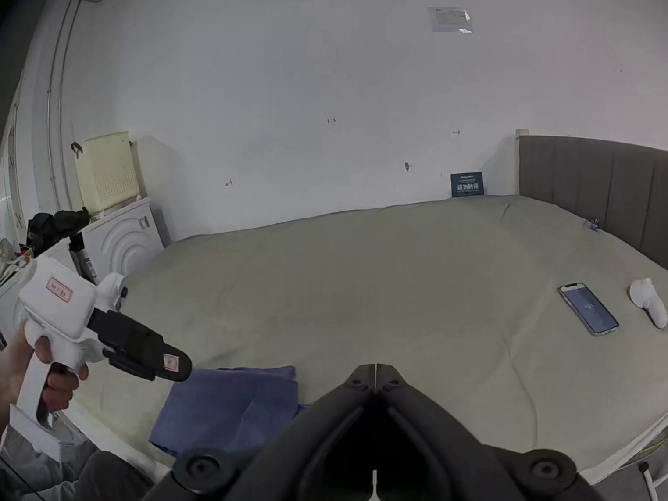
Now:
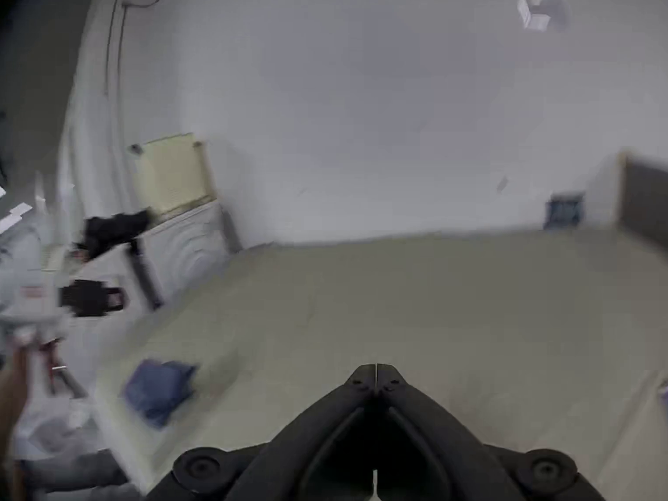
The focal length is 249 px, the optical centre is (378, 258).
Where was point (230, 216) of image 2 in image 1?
[160, 211]
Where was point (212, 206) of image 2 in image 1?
[144, 203]
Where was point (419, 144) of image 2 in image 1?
[332, 132]
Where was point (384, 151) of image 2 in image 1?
[302, 140]
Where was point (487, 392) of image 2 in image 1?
[386, 306]
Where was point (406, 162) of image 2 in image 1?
[321, 149]
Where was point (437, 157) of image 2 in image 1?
[348, 143]
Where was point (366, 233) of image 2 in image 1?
[287, 217]
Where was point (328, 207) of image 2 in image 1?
[252, 195]
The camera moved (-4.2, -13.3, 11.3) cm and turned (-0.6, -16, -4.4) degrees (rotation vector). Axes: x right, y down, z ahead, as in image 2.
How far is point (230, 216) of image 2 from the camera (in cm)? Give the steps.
Match in image 1: (160, 211)
Lens distortion: too large to triangulate
Depth by eye ≈ 145.8 cm
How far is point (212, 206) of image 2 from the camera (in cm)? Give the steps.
Match in image 1: (144, 203)
Lens distortion: too large to triangulate
Depth by eye ≈ 130.0 cm
